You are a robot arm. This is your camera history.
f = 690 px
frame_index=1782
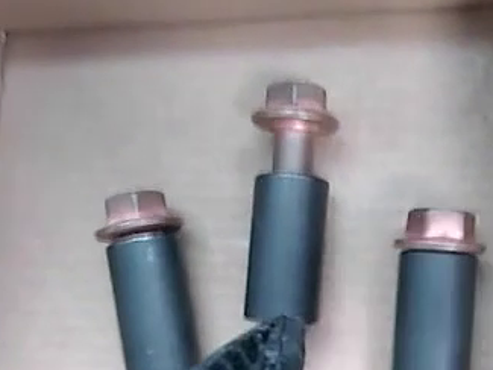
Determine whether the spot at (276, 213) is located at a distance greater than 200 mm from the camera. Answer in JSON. {"answer": false}
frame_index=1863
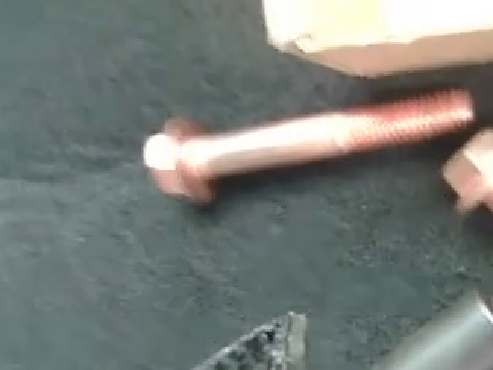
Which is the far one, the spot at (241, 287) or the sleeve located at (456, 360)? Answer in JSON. {"answer": "spot at (241, 287)"}
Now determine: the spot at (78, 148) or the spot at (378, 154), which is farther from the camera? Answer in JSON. {"answer": "spot at (78, 148)"}
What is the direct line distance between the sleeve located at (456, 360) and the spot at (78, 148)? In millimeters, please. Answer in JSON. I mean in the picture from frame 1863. {"answer_mm": 134}
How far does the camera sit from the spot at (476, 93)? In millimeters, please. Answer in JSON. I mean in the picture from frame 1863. {"answer_mm": 154}
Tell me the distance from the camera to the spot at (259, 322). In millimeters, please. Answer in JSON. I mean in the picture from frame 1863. {"answer_mm": 187}
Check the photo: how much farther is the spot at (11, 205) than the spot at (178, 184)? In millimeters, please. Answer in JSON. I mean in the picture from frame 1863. {"answer_mm": 49}
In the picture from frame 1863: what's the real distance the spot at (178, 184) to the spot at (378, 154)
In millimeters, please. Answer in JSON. {"answer_mm": 50}
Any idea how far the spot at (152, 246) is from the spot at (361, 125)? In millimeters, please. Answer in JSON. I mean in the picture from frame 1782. {"answer_mm": 58}
